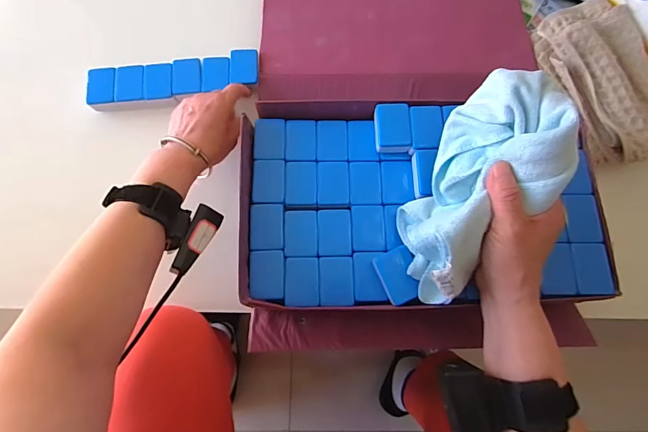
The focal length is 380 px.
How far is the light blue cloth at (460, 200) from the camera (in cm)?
33.8
